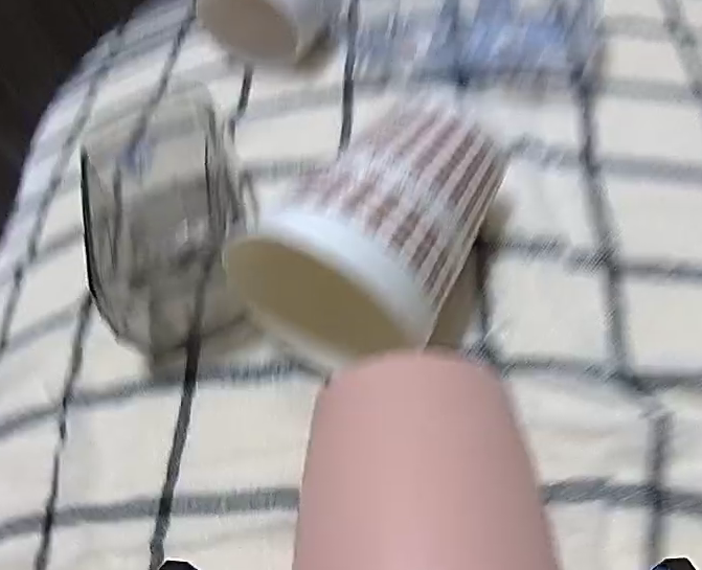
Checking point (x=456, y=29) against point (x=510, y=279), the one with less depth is point (x=510, y=279).
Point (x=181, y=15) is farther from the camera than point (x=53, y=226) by 0.101 m.
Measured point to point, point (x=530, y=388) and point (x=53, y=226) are 0.268 m apart.
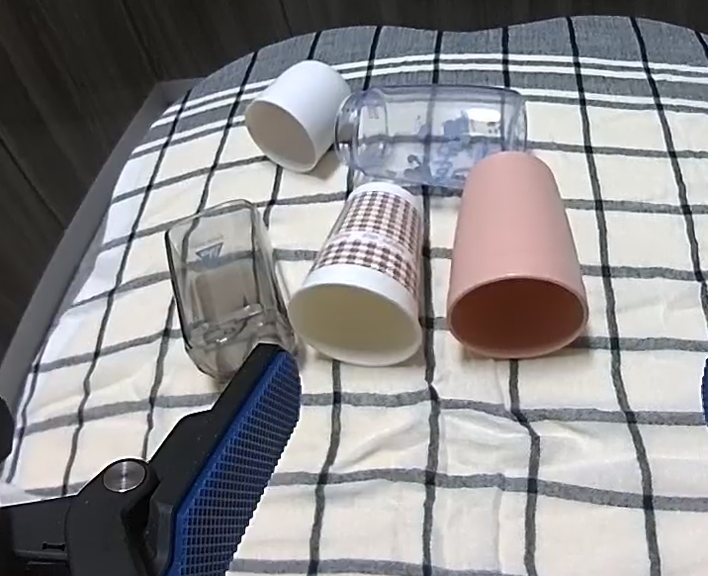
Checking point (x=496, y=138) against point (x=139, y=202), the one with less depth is point (x=496, y=138).
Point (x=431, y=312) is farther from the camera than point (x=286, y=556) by 0.066 m.
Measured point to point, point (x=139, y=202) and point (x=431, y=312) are 0.273 m apart.
